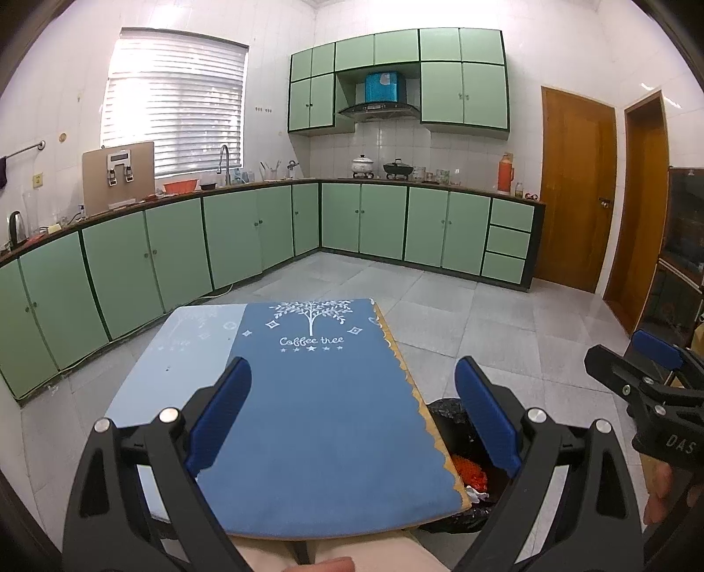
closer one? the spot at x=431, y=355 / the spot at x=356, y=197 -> Between the spot at x=431, y=355 and the spot at x=356, y=197, the one that comes first in depth is the spot at x=431, y=355.
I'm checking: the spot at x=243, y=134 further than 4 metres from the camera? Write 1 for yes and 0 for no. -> 0
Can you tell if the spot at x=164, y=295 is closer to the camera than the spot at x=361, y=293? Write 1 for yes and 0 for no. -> 1
